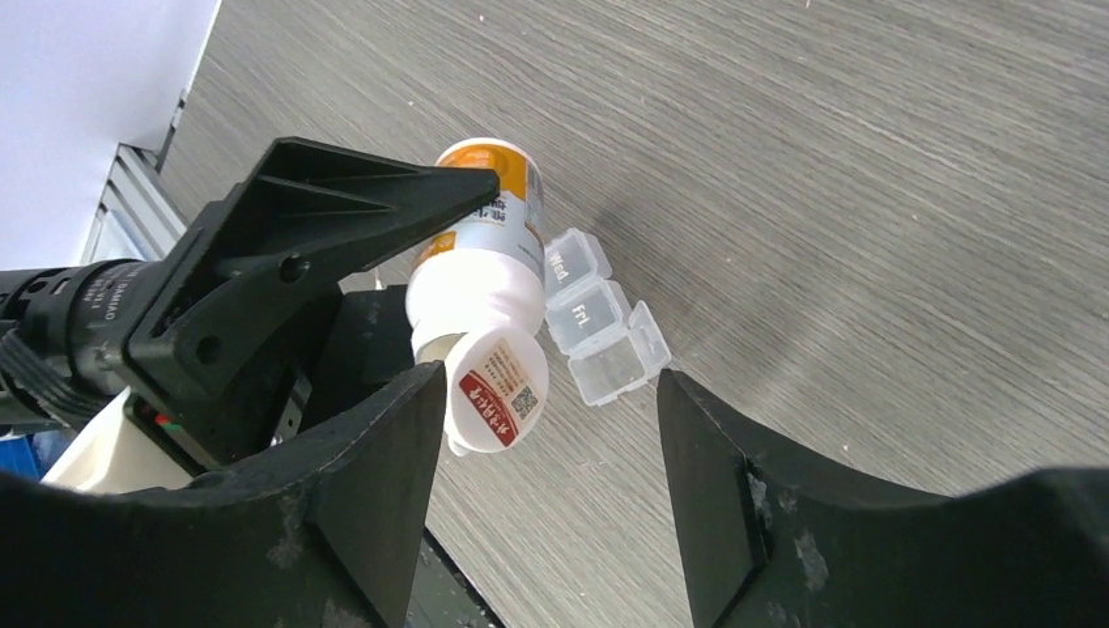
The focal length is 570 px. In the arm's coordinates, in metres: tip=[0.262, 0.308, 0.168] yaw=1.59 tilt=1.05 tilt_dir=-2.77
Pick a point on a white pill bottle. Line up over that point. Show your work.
White pill bottle: at (475, 304)
Where the gripper would land: (708, 369)
Gap right in the image ≈ -0.034 m
Gap up in the image ≈ 0.023 m
Image right, in the arm's axes = (cos(yaw), sin(yaw)) = (cos(1.59), sin(1.59)) = (-0.019, 1.000)
Image up, in the arm's axes = (-sin(yaw), cos(yaw)) = (-1.000, -0.019)
Move = gap right × image right + gap up × image up = -0.034 × (-0.019, 1.000) + 0.023 × (-1.000, -0.019) = (-0.022, -0.034) m
New position = tip + move = (0.262, 0.308) + (-0.022, -0.034) = (0.240, 0.274) m
Length of the move = √((-0.022)² + (-0.034)²) = 0.040 m
Lined up before the move (within 0.02 m)? 0.040 ≥ 0.02, so no
